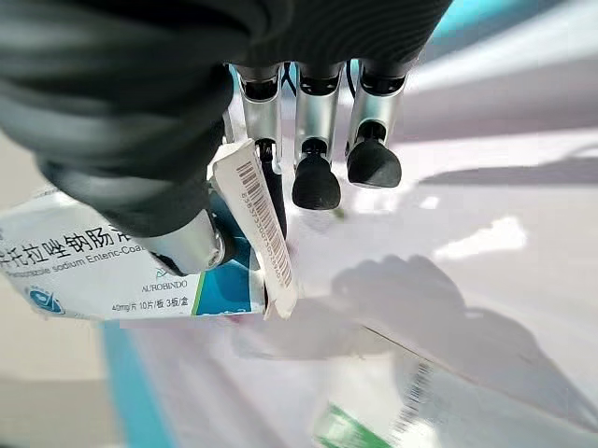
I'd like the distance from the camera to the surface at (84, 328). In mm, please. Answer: 576 mm
